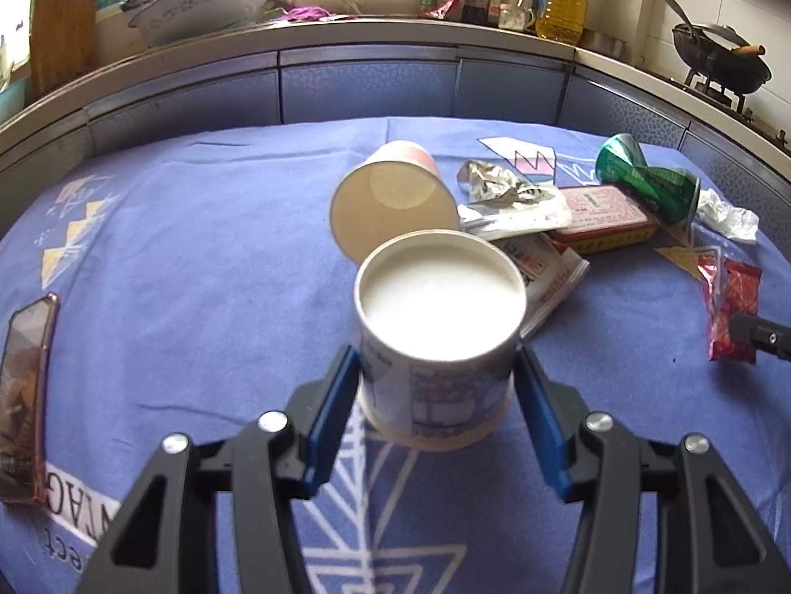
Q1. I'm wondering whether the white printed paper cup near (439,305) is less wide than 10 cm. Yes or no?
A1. yes

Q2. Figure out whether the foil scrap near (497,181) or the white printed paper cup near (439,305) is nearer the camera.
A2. the white printed paper cup

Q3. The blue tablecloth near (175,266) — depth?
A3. 197 mm

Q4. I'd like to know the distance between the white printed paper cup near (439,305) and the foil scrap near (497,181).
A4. 168 mm

